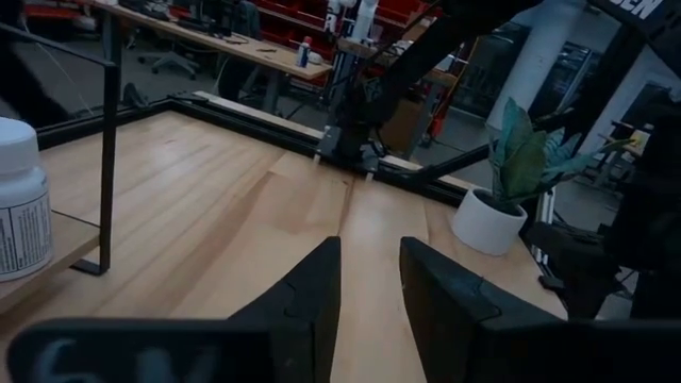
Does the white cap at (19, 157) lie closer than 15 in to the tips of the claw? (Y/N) Y
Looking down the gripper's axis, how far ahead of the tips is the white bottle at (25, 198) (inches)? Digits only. 4
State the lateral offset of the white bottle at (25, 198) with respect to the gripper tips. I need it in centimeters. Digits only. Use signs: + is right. -20
